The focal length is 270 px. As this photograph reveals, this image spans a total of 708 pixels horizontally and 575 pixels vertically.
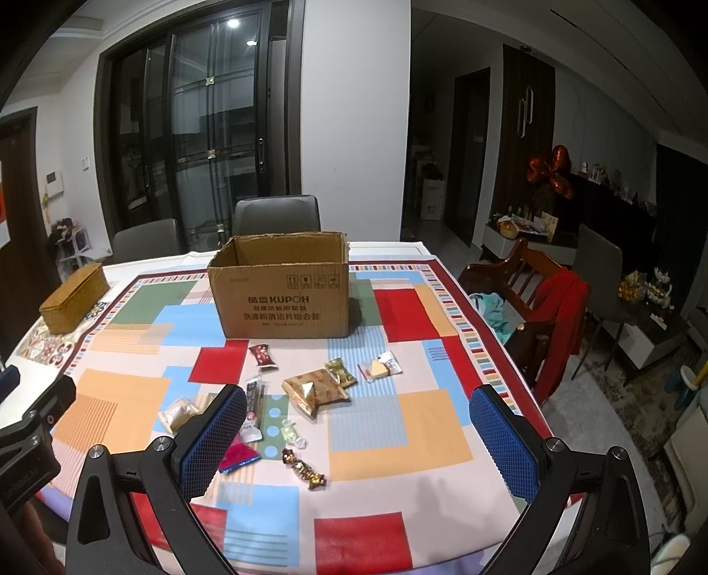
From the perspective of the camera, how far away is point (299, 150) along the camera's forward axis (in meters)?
1.304

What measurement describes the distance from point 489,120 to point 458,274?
1.637m

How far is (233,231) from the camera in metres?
1.044

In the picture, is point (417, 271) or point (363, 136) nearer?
point (417, 271)

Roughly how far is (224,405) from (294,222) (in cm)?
106.3

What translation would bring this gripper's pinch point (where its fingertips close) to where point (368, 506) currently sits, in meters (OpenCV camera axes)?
(0.011, 0.189, 0.115)

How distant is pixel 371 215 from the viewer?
5.092ft

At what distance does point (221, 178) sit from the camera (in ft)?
4.684

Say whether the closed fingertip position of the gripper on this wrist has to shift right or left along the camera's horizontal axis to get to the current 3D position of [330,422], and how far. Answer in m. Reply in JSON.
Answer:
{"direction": "left", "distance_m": 0.038}

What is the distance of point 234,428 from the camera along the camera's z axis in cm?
9.2

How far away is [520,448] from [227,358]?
46.1cm

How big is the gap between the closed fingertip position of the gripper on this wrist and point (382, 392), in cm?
27.6

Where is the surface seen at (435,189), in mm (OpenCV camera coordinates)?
(1029, -1533, 3314)

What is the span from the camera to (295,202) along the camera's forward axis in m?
1.048

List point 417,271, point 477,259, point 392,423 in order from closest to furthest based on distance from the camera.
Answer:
1. point 392,423
2. point 417,271
3. point 477,259

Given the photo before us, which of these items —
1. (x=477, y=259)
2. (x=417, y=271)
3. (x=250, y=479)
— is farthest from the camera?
(x=477, y=259)

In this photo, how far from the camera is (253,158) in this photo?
1.387 meters

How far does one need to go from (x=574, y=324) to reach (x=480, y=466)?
0.524 m

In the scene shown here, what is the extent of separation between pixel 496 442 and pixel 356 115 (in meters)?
1.554

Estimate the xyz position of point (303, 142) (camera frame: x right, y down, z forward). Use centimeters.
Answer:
(-29.6, -87.9, 127.6)

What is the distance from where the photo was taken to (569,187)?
1.815m

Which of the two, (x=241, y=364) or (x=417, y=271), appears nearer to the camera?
(x=241, y=364)

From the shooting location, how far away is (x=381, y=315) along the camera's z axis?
547 millimetres

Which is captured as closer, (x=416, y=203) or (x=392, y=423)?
(x=392, y=423)

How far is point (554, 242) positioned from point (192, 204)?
10.127 feet

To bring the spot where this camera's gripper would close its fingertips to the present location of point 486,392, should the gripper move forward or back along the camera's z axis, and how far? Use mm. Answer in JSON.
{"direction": "back", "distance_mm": 33}

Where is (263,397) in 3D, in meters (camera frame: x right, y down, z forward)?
(-0.140, 0.137, 0.371)
